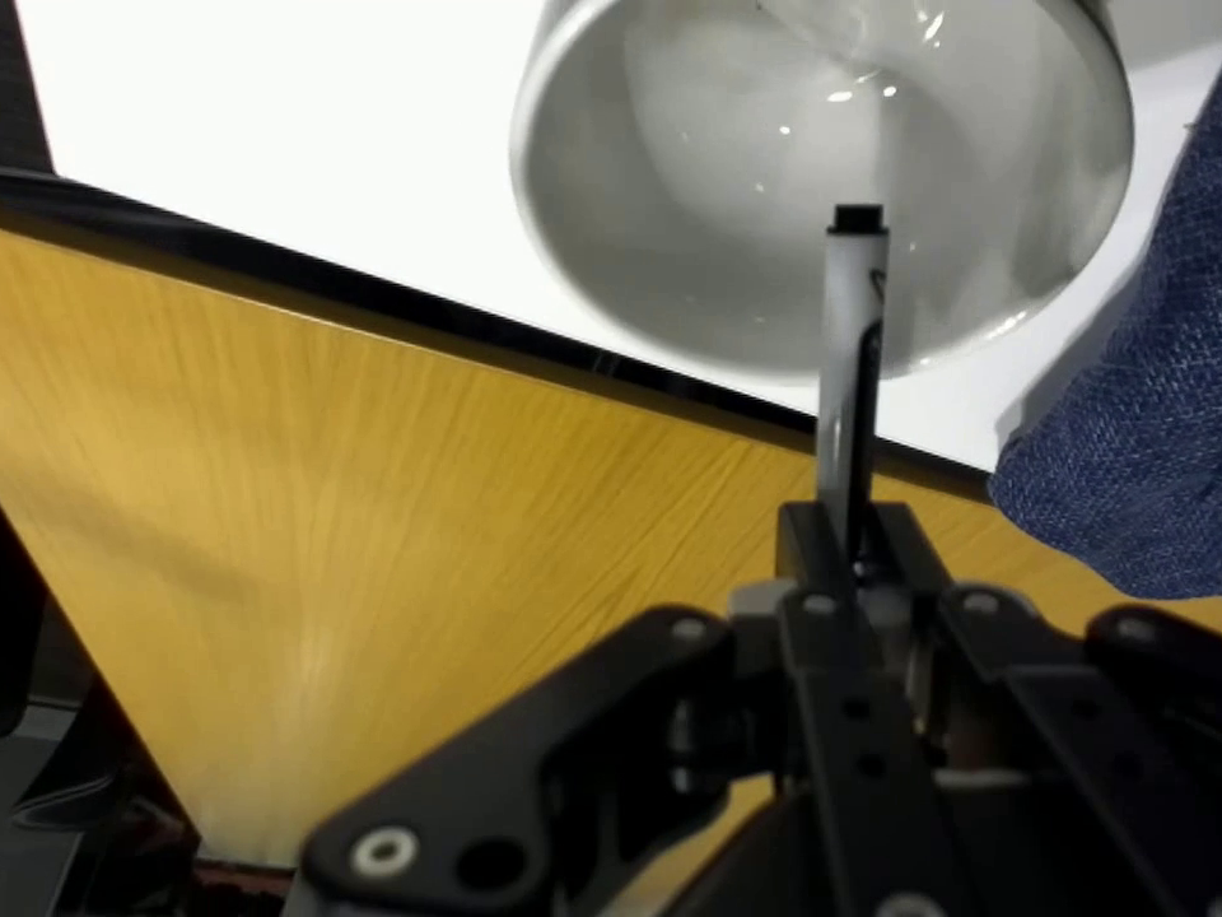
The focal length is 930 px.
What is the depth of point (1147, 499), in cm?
34.2
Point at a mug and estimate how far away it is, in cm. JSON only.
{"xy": [719, 116], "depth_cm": 25.1}
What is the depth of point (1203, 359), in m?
0.281
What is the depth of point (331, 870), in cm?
8.1
